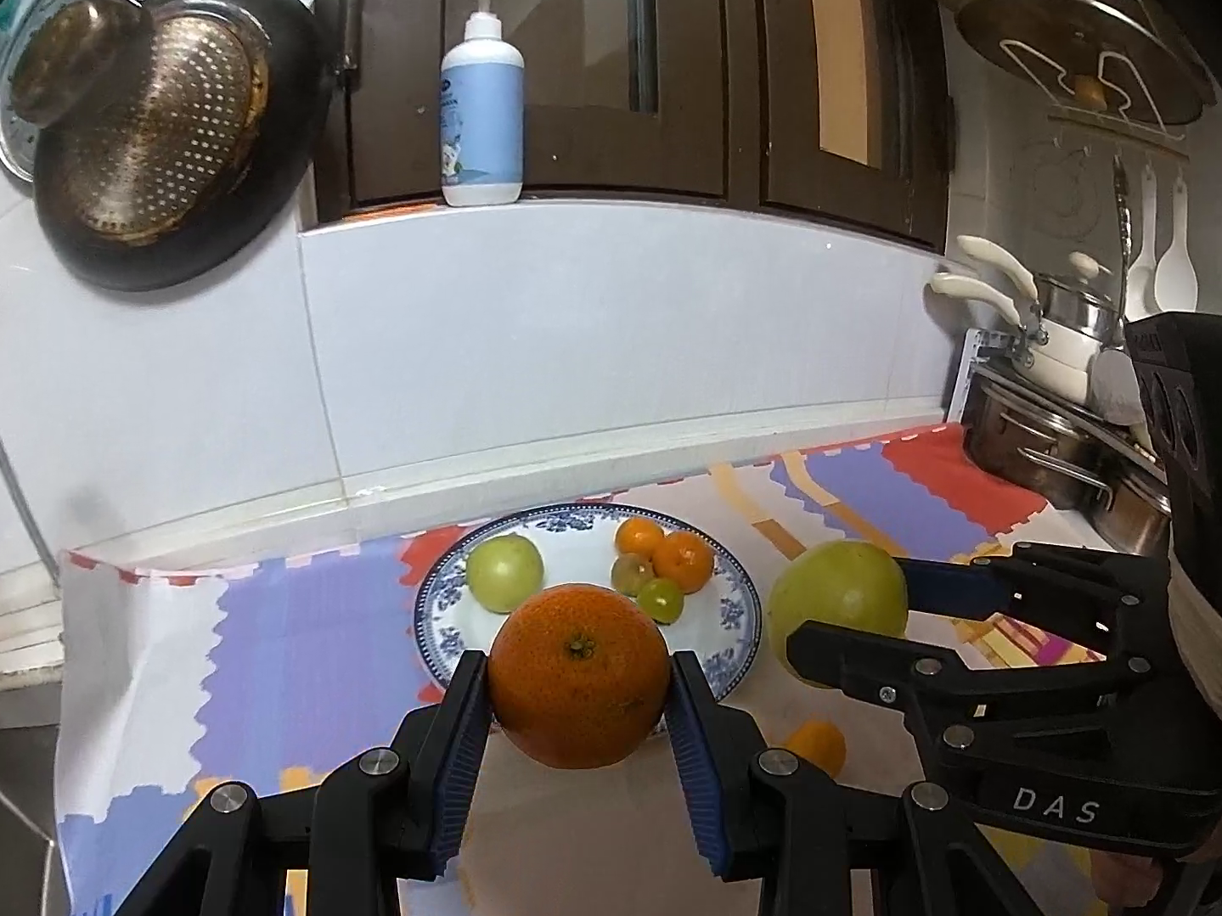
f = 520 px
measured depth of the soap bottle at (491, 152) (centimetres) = 28.5
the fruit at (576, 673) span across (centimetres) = 3.9
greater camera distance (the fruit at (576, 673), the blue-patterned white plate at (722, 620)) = blue-patterned white plate
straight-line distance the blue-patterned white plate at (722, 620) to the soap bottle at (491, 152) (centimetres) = 34.9
